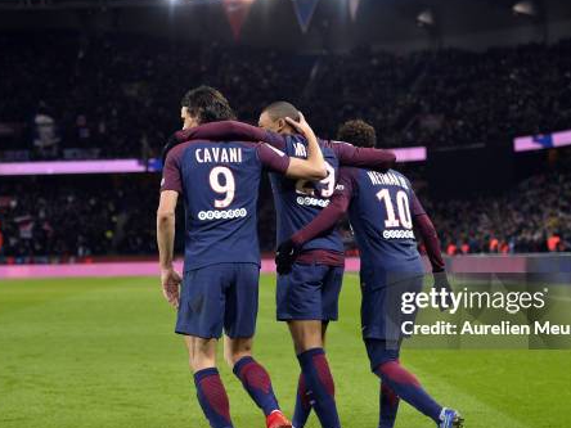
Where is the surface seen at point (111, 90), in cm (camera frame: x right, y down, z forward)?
(-1028, -728, 5727)

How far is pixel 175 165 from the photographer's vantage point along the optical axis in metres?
6.23

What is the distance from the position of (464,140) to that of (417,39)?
11956mm

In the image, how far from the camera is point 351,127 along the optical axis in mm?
6984

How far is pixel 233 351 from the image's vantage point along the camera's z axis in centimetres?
655

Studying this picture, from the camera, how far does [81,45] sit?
60156 millimetres

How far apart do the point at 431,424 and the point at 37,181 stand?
51.1 meters

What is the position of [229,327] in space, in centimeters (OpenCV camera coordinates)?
(-37, 74, 633)

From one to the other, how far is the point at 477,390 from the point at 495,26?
50033mm

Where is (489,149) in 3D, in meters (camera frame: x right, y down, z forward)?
(10.62, -3.35, 49.92)

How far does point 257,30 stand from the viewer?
60897 mm

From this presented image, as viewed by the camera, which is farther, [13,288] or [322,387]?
[13,288]

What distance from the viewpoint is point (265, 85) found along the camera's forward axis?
57618mm

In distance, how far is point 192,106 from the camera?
21.0 ft

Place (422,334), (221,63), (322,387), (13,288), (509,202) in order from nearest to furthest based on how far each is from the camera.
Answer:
1. (322,387)
2. (422,334)
3. (13,288)
4. (509,202)
5. (221,63)

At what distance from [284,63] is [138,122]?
11.0m

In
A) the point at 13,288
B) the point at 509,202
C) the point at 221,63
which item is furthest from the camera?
the point at 221,63

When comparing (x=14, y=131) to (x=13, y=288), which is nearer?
(x=13, y=288)

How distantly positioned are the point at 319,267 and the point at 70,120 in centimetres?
5096

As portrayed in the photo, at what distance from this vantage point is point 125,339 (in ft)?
51.6

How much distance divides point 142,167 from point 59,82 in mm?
9237

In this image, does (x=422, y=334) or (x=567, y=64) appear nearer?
(x=422, y=334)

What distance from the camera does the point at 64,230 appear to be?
5219cm
